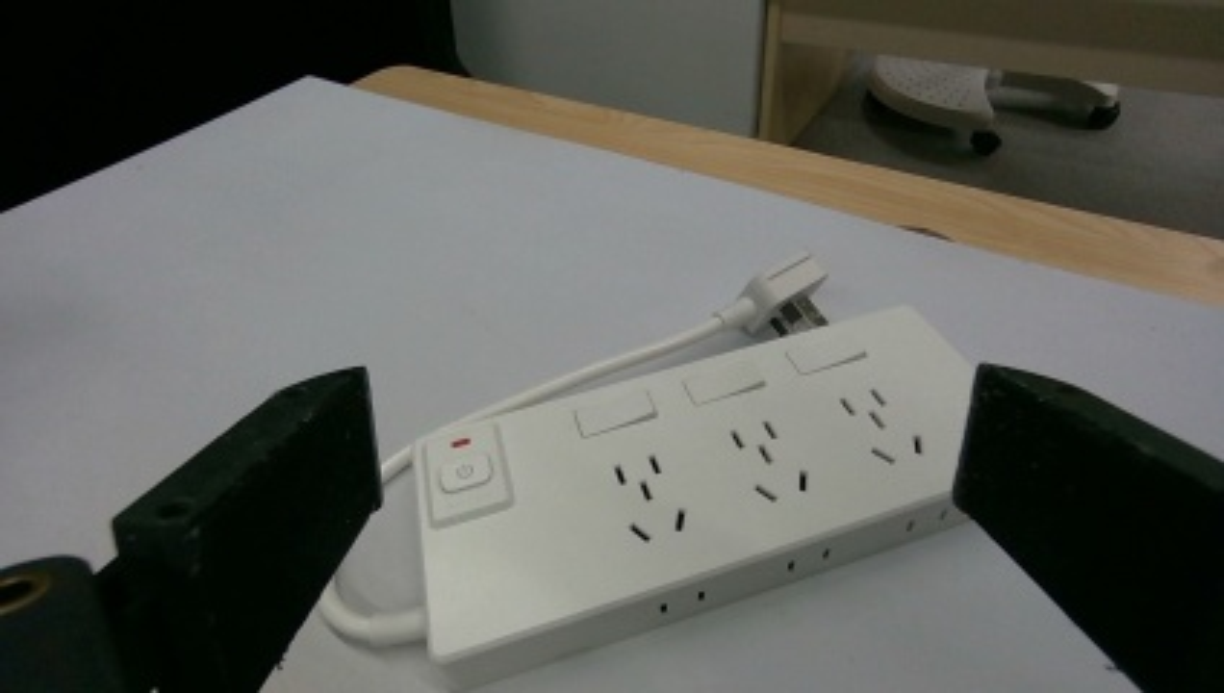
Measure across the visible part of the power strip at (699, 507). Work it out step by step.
True size ≈ 8.6 cm
Edge pixels: (662, 373), (726, 602)
Size in pixels = √((726 − 662)² + (602 − 373)²) = 238 px
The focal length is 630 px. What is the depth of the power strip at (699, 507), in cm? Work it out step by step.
Distance = focal length × true size ÷ size in pixels = 630 × 8.6 ÷ 238 = 22.8 cm
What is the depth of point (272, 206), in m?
0.42
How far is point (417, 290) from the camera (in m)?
0.34
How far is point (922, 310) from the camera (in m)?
0.30
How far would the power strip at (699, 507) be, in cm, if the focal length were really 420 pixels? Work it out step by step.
Distance = focal length × true size ÷ size in pixels = 420 × 8.6 ÷ 238 = 15.2 cm
